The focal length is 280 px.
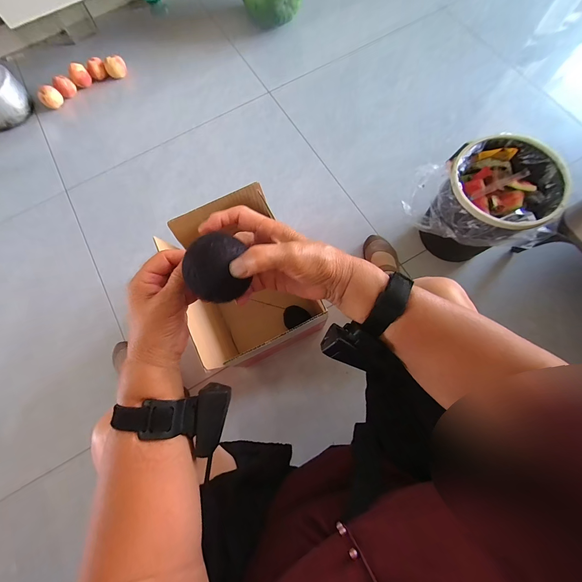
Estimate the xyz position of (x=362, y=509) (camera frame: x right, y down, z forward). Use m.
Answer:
(0.066, 0.202, 0.268)

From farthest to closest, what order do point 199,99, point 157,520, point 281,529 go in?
point 199,99, point 281,529, point 157,520

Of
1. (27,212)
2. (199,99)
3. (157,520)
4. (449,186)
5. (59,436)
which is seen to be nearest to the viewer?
(157,520)

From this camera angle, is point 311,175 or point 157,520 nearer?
point 157,520

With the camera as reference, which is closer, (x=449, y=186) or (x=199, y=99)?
(x=449, y=186)

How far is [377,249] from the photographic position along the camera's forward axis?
2.552 ft

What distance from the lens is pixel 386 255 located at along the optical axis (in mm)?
771

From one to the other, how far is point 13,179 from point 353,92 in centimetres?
122.6

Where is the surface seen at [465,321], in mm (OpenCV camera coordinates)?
(167, 29, 275)

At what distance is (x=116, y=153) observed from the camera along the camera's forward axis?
100.1 centimetres

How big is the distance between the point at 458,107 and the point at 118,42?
1.446 m

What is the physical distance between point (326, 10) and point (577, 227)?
1.269m

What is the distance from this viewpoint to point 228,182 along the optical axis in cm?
92.9

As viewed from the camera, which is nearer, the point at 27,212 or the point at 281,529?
the point at 281,529

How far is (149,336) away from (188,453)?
0.427 ft

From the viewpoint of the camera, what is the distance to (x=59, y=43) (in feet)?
3.740

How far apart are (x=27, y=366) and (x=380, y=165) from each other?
49.18 inches

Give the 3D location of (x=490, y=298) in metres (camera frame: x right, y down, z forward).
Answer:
(0.635, 0.023, 0.918)

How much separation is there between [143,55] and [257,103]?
1.991 ft

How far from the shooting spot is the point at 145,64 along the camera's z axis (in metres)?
1.126

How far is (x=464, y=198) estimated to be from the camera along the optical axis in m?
0.615

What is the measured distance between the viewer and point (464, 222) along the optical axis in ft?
2.121

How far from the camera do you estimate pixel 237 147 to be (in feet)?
3.119
